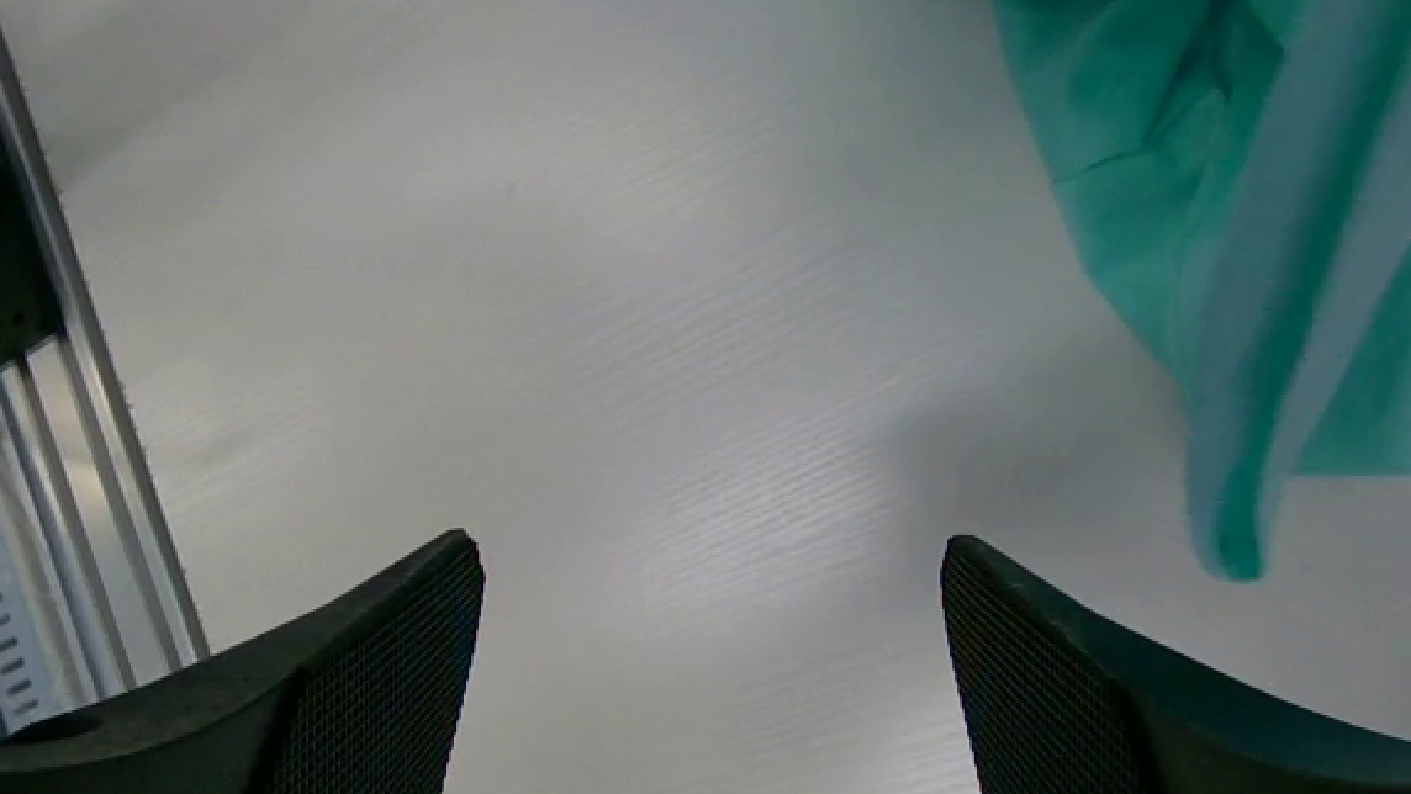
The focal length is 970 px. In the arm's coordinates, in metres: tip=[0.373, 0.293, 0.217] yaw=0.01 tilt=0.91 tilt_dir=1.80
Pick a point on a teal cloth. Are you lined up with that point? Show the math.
Teal cloth: pixel (1128, 85)
Going straight down, the gripper lands at: (872, 490)
Error right in the image ≈ 0.082 m
Error up in the image ≈ 0.127 m
Image right, in the arm's axes = (cos(yaw), sin(yaw)) = (cos(0.01), sin(0.01)) = (1.000, 0.010)
Image up, in the arm's axes = (-sin(yaw), cos(yaw)) = (-0.010, 1.000)
Move = error right × image right + error up × image up = 0.082 × (1.000, 0.010) + 0.127 × (-0.010, 1.000) = (0.081, 0.128) m
Target = tip + move = (0.373, 0.293) + (0.081, 0.128) = (0.454, 0.421) m
Length of the move = √(0.081² + 0.128²) = 0.151 m
Lined up (within 0.02 m)? 0.151 ≥ 0.02, so no
